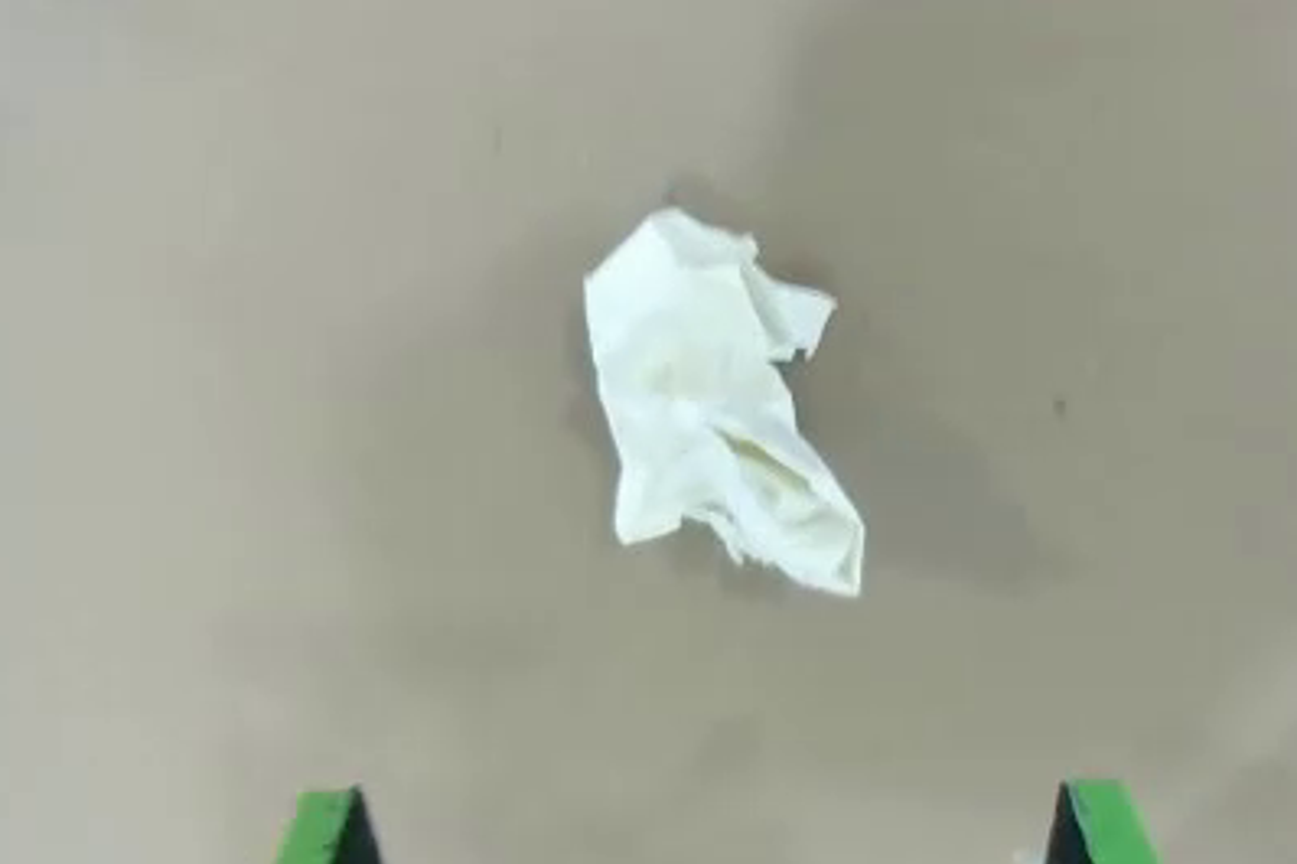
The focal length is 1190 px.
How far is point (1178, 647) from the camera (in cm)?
26.2
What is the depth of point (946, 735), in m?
0.28
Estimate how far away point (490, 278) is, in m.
0.24
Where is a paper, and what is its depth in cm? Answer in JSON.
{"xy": [692, 327], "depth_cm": 22.3}
